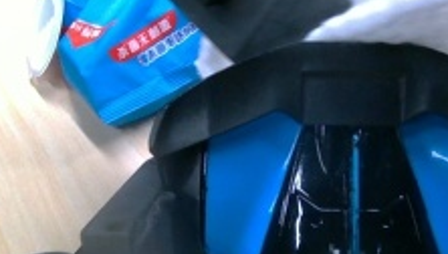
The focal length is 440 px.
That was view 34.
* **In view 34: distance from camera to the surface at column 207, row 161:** 7.7 cm
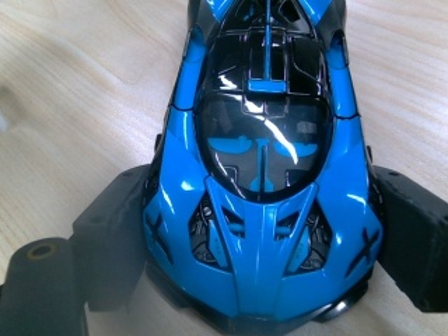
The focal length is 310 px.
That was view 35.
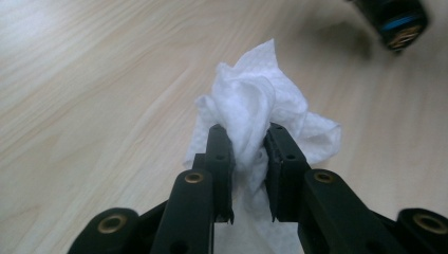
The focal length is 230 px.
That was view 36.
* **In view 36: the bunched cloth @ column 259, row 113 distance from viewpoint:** 9.3 cm
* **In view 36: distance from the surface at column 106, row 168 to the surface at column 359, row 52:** 20.7 cm
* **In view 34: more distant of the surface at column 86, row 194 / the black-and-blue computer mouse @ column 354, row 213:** The surface at column 86, row 194
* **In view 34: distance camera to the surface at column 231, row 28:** 8.4 cm
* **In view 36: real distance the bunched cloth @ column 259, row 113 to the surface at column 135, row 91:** 8.8 cm
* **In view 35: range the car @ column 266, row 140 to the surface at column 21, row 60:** 13.7 cm
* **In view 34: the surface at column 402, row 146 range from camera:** 6.9 cm
